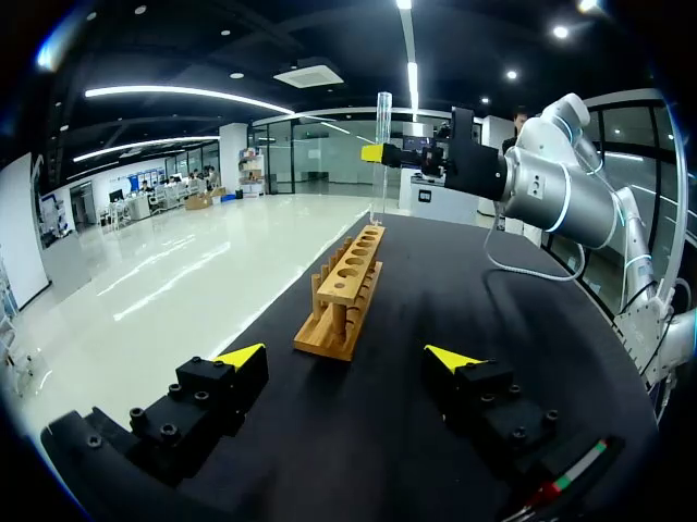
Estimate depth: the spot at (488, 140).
It's roughly 3.79 m from the lens.
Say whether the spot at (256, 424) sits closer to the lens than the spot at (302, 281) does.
Yep
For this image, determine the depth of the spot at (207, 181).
Close to 5.54 m.
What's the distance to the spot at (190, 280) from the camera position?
I'd say 2.01 m.
